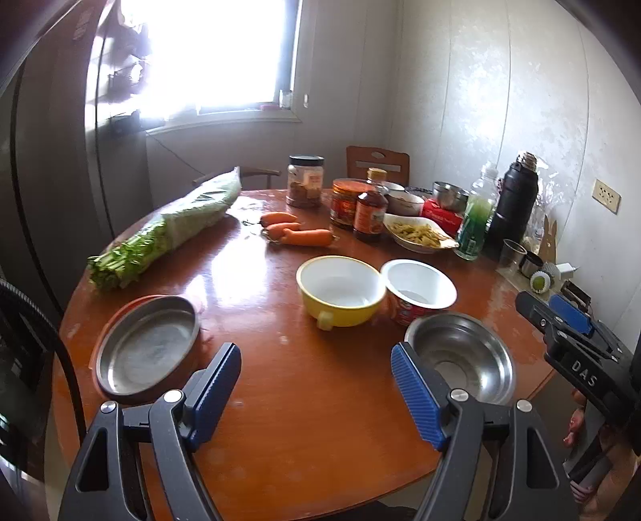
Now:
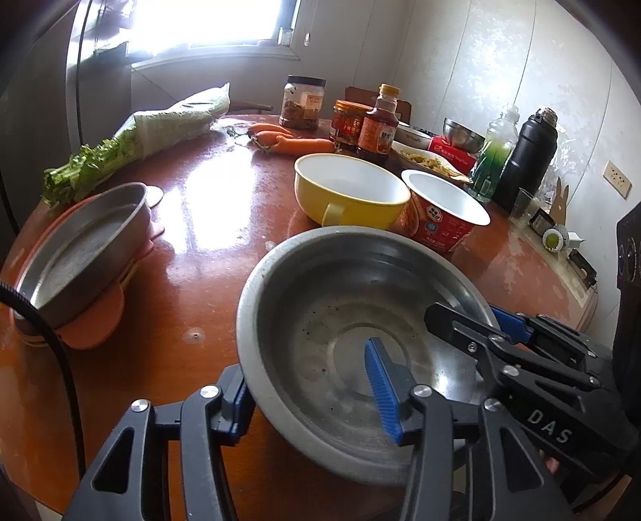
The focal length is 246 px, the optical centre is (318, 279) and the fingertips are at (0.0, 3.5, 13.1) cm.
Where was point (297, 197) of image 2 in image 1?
[301, 301]
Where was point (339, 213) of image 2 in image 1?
[330, 317]
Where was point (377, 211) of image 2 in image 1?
[359, 312]
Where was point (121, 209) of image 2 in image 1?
[173, 311]
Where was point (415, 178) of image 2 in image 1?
[394, 270]
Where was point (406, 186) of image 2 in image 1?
[383, 283]
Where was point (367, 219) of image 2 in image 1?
[352, 318]
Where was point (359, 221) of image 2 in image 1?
[346, 321]
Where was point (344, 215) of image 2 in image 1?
[333, 319]
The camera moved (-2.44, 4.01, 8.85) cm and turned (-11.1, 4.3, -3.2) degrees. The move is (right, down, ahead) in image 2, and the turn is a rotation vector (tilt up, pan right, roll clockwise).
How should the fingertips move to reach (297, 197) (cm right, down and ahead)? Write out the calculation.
In image 1: (301, 301)
Lens distortion: small
Corrected for the turn = (301, 301) rotated by (11.1, -4.3, 3.2) degrees = (282, 252)
Shift in y = 252 - 197 = 55 px
Pixels from centre = 252 - 279 = -27 px
Depth = (focal length * move down - pixels from centre * move ahead) / shift = (246 * 4.01 - (-27) * 8.85) / 55 = (986.46 - (-238.95)) / 55 = 1225.41 / 55 = 22.3 cm
Right of the camera ≈ -1.9 cm
Down from the camera ≈ -7.7 cm
Offset = (right, down, depth) - fingertips = (-1.9, -7.7, 22.3) - (0.0, 3.5, 13.1) = (-1.9, -11.2, 9.2) cm
Is that point where the fingertips would close? no
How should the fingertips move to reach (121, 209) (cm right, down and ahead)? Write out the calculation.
In image 1: (173, 311)
Lens distortion: too large to triangulate
Estimated depth ≈ 15.1 cm
Right of the camera ≈ -16.5 cm
Down from the camera ≈ -6.0 cm
Offset = (right, down, depth) - fingertips = (-16.5, -6.0, 15.1) - (0.0, 3.5, 13.1) = (-16.5, -9.5, 2.0) cm
Is that point where the fingertips would close? no
